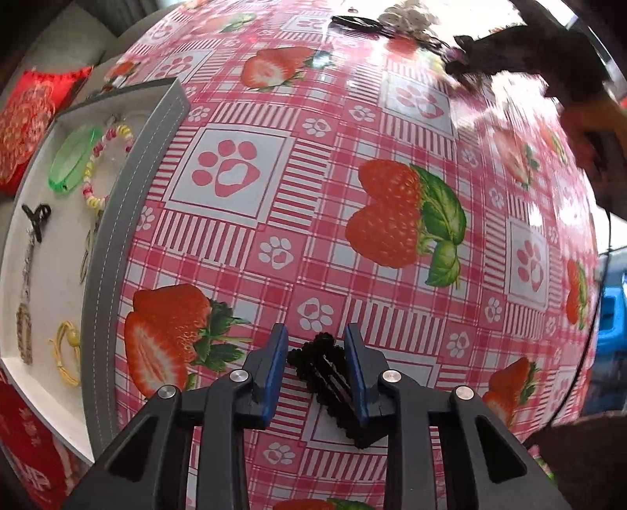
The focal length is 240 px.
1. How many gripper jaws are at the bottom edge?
Two jaws.
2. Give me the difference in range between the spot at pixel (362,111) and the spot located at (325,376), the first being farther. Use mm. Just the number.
32
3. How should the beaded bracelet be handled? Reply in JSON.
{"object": "beaded bracelet", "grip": "gentle pinch", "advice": "Lift it slowly and avoid stretching or snagging the strand."}
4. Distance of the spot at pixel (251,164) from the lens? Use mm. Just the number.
136
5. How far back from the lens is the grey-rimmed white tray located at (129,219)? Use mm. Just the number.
117
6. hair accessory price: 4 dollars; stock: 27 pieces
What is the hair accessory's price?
The hair accessory costs 4 dollars.
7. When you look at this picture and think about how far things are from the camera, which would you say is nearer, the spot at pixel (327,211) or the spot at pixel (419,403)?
spot at pixel (419,403)
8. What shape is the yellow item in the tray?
It is shaped like a ring.
